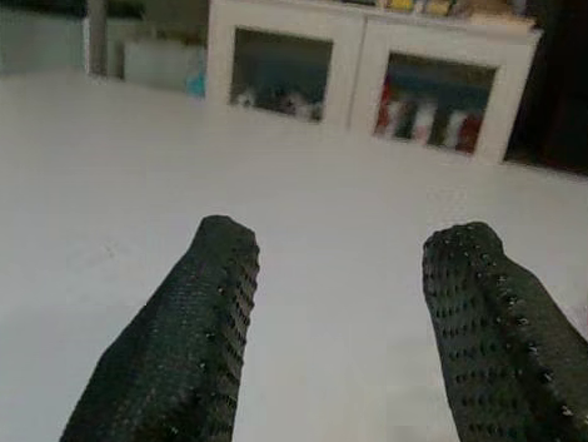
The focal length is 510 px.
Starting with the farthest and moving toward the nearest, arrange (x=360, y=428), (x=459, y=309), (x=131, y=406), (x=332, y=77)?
1. (x=332, y=77)
2. (x=360, y=428)
3. (x=459, y=309)
4. (x=131, y=406)

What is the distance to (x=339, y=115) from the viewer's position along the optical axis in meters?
1.143

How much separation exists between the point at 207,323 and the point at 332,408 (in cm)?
17.1

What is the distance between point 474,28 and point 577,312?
2.702 feet

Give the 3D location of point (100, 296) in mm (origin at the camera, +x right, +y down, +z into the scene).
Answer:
(-101, 39, 269)

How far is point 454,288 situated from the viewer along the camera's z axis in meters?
0.089

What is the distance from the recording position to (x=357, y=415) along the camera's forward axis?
22.1 cm

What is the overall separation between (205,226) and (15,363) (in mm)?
172

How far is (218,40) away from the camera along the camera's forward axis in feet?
3.769

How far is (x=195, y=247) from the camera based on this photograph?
0.086 metres

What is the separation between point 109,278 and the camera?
0.285m

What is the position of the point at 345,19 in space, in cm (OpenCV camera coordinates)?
(11.0, -42.7, 105.6)

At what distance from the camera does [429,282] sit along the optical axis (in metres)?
0.103

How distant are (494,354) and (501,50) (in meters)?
1.052

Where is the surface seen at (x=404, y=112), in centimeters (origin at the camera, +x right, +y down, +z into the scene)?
(24.4, -24.0, 110.6)

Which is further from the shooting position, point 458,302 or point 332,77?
point 332,77

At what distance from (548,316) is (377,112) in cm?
108.9

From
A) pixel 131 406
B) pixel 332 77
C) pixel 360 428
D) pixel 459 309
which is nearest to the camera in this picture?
pixel 131 406

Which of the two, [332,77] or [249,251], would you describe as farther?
[332,77]

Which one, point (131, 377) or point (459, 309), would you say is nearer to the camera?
point (131, 377)

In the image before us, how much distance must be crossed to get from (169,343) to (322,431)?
16.4cm

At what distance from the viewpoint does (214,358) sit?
0.066 metres

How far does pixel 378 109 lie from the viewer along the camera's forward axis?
43.89 inches
